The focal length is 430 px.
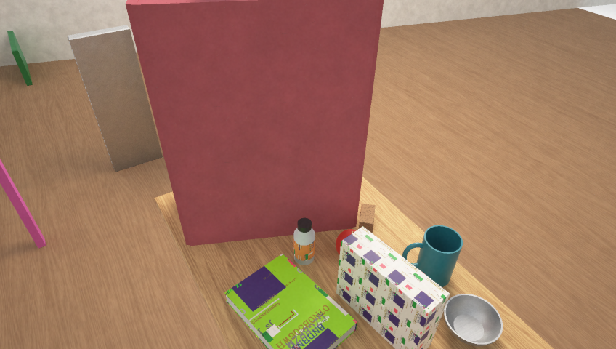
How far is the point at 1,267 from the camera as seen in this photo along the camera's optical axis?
6.004 feet

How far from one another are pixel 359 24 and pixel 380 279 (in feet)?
1.411

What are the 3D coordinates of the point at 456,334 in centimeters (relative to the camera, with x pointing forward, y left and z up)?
(77.5, -26.9, -28.9)

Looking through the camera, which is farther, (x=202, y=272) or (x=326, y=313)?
(x=202, y=272)

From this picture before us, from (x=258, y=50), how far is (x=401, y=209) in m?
1.577

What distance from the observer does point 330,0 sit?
67.4cm

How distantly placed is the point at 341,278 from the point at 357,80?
38.0cm

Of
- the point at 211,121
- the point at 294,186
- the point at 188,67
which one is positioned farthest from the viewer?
the point at 294,186

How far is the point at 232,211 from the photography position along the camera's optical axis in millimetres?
929

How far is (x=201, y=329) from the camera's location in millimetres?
1623

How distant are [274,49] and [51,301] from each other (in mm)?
1560

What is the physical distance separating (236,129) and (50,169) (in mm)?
2005

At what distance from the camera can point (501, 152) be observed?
252.2 centimetres

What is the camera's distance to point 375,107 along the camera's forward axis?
9.494ft

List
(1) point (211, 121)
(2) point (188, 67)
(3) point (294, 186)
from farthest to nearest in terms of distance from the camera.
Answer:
(3) point (294, 186)
(1) point (211, 121)
(2) point (188, 67)

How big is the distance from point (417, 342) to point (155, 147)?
200.0 centimetres

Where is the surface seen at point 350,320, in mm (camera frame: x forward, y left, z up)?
(804, -80, -274)

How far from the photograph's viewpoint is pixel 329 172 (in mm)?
901

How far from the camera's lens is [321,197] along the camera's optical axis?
0.943 meters

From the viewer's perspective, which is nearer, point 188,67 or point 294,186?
point 188,67

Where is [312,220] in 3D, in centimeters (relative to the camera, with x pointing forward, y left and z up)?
(98.5, -1.1, -10.6)

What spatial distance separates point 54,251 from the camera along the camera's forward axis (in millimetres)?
1904
